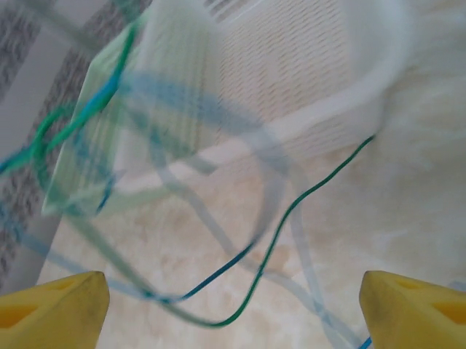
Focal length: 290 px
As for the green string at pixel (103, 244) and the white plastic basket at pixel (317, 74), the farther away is the green string.
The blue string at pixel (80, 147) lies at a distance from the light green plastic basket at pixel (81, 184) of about 70 mm.
